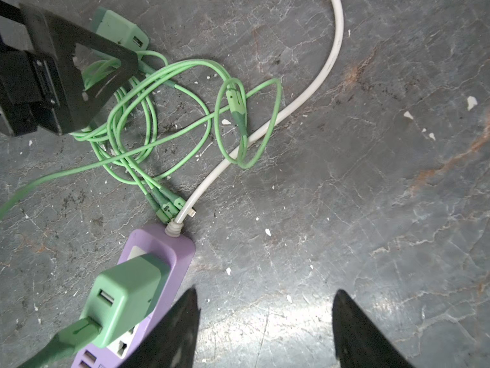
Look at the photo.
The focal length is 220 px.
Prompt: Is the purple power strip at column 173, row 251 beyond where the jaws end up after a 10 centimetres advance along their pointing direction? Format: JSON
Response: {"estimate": false}

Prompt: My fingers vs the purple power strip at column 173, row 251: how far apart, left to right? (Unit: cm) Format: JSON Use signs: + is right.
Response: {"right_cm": -7.5}

